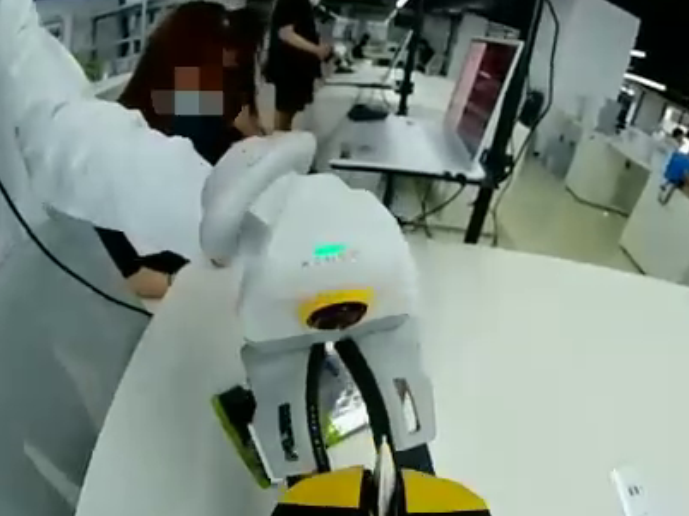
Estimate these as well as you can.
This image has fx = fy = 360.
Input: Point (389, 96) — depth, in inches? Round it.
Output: 64in
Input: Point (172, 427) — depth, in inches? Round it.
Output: 12in
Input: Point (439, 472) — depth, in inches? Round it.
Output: 12in
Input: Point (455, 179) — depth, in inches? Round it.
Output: 23in
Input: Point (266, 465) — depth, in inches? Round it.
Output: 6in
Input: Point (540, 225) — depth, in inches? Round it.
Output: 103in
